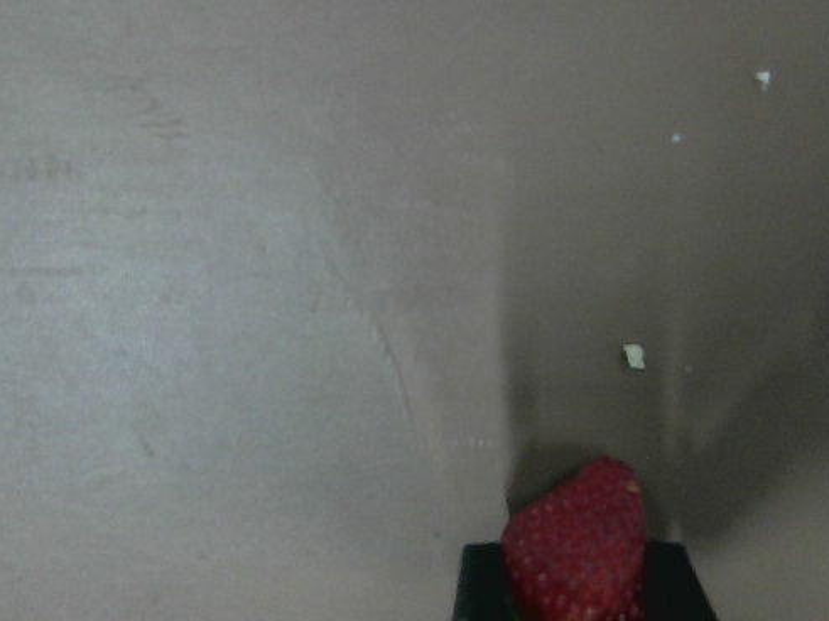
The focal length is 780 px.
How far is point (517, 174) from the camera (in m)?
0.139
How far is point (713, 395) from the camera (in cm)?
15.6
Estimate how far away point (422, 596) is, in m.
0.171
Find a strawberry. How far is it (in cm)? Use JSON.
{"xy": [573, 545], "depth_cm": 14.2}
